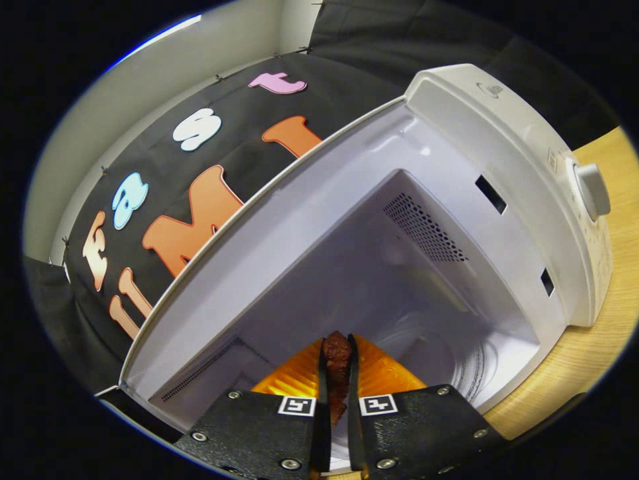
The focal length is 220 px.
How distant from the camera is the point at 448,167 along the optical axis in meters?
0.077

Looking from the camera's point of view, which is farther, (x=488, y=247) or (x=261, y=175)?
(x=261, y=175)

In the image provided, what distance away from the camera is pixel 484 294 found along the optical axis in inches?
3.88

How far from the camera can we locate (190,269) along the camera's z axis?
0.246 ft

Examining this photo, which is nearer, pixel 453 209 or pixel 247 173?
pixel 453 209

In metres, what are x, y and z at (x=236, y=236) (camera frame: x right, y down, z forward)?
(-0.032, -0.002, 0.077)

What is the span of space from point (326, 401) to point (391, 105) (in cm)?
15.5

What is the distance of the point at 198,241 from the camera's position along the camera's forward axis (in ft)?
1.707

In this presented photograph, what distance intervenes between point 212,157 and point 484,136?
2.286ft

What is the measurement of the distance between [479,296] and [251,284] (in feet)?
0.453

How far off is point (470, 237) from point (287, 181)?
0.085 meters

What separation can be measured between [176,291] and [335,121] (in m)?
0.694

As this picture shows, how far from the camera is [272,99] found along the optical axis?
0.602m

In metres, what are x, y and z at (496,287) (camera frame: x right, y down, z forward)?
(0.098, 0.030, 0.084)

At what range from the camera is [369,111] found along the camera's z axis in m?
0.589

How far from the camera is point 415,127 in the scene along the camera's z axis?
0.258 feet

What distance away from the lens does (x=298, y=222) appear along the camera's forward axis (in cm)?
7.8

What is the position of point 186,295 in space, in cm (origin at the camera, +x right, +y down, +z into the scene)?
(-5.9, 2.7, 7.5)

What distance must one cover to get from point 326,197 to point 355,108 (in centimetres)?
72.7

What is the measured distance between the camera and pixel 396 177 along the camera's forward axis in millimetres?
82

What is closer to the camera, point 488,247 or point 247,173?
point 488,247
